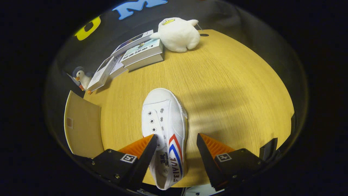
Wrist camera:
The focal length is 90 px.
The wooden table at 231,90 is at a depth of 19 cm.
Of the point at 217,91 and the point at 158,40, the more distant from the viewpoint is the point at 158,40.
Of the point at 158,65 and the point at 189,113, the more remote from the camera is the point at 158,65.
